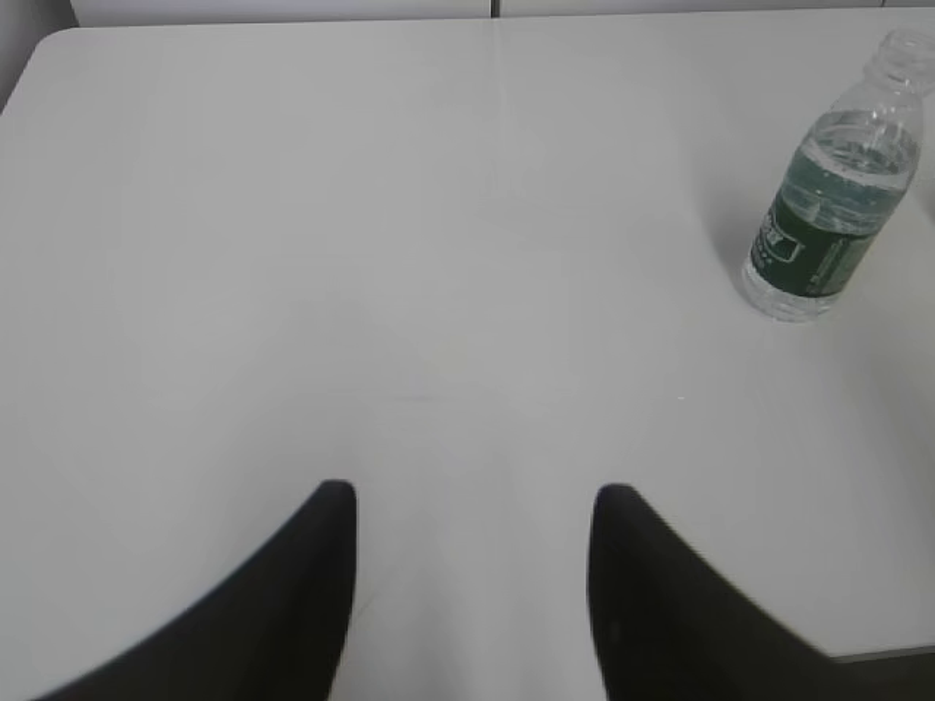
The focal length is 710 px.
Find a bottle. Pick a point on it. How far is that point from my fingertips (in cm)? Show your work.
Where the fingertips would meet: at (485, 524), depth ≈ 12.0 cm
Bottle: at (834, 192), depth ≈ 37.8 cm
Ahead = object depth - fingertip depth = 37.8 - 12.0 = 25.8 cm
Right of the fingertips ≈ 18.8 cm
Down from the fingertips ≈ -10.5 cm
Straight-line distance = √(ahead² + right² + down²) = √(25.8² + 18.8² + (-10.5)²) = 33.6 cm
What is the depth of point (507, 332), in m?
0.447
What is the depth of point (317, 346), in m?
0.438
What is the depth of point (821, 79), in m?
0.636
